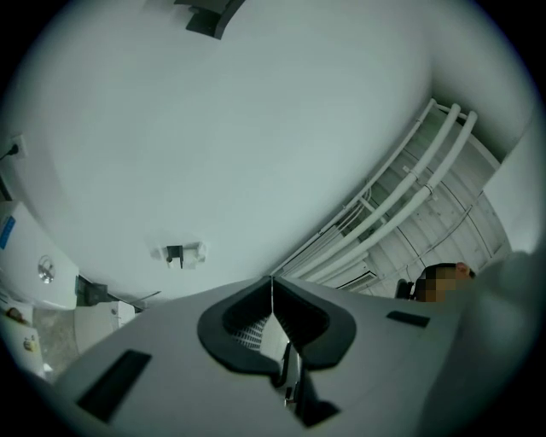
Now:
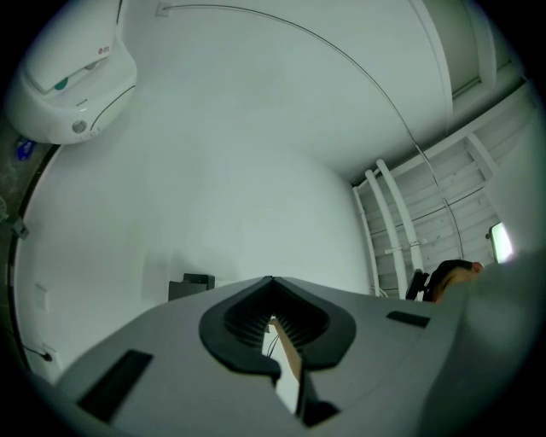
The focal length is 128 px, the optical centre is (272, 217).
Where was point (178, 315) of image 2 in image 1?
on the gripper
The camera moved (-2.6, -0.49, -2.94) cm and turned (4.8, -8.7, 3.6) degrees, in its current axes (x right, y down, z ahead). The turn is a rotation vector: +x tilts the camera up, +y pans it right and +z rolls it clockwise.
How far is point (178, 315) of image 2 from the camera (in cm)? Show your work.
In image 1: it moves with the camera, so can't triangulate
Depth by eye ~ 5.0 cm
